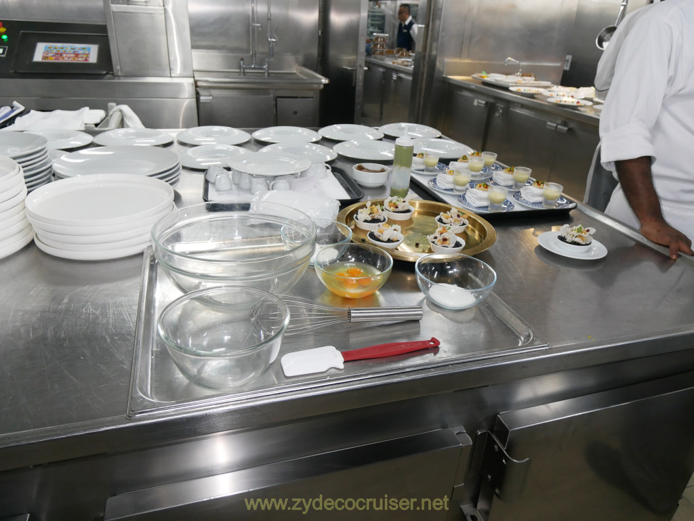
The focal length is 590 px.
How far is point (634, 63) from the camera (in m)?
1.487
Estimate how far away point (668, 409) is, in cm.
112.9
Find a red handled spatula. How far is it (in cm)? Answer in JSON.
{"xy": [338, 357], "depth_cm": 90.1}
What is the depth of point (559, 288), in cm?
112.0
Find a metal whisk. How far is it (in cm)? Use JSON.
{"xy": [333, 314], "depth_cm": 99.9}
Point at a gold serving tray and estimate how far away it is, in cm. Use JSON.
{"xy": [423, 228], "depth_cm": 132.7}
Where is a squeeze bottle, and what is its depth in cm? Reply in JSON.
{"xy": [402, 165], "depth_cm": 138.3}
